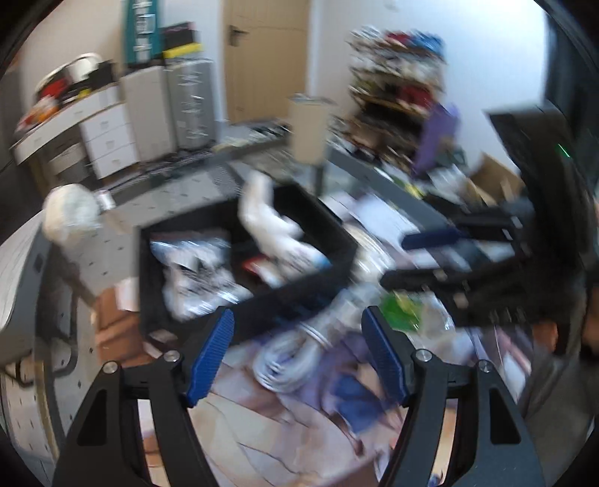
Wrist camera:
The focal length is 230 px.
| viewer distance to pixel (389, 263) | 23 centimeters |
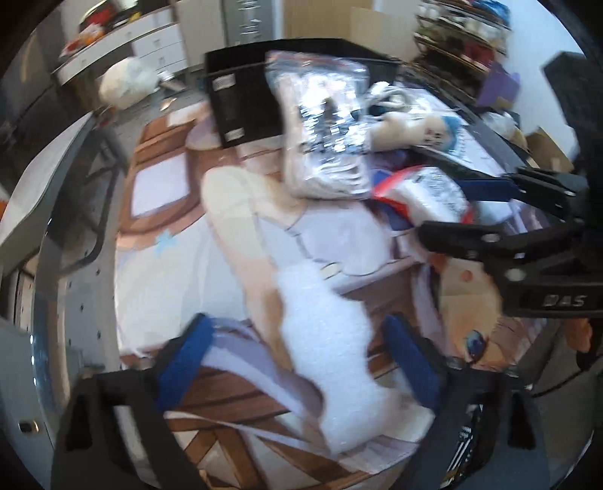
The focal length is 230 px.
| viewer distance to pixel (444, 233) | 11 centimeters |
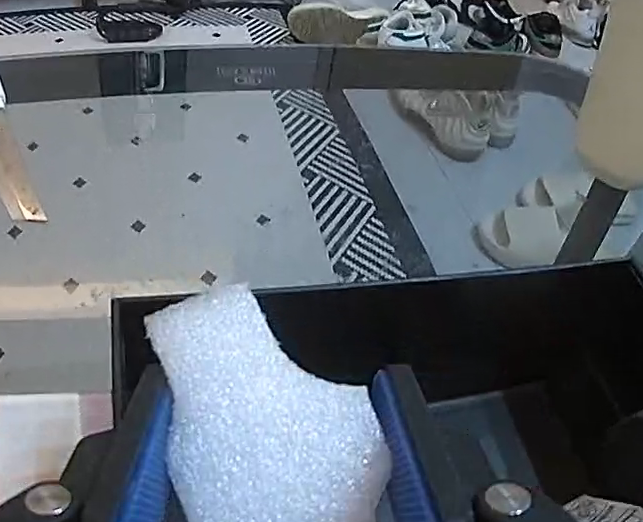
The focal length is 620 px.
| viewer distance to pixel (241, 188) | 32 centimeters |
